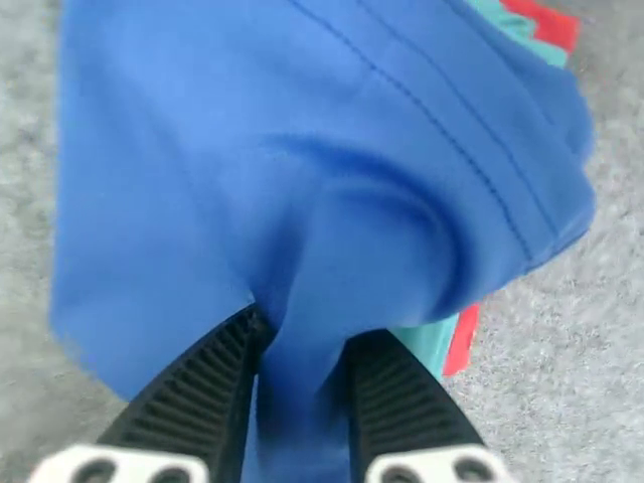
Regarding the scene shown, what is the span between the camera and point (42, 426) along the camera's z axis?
0.23 meters

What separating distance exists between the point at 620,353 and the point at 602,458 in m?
0.07

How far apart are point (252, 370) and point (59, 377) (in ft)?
0.52

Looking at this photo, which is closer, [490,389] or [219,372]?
[219,372]

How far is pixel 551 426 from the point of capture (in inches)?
10.46

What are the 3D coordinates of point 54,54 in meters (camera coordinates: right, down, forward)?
(-0.103, -0.072, 0.179)

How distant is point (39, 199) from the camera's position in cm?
19.5

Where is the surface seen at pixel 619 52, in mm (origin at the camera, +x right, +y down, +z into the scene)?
(135, -83, 205)

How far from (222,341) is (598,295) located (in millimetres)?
216

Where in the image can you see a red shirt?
(465,337)

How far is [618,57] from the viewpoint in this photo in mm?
205

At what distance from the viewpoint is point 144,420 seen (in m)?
0.08

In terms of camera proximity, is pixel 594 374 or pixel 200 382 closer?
pixel 200 382

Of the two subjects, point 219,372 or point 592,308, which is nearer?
point 219,372

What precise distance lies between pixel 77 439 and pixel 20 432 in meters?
0.03

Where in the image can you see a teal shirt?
(427, 341)

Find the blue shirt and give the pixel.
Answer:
[302, 151]

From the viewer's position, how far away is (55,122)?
187 millimetres

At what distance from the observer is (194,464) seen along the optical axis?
72 millimetres

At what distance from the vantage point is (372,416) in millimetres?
89
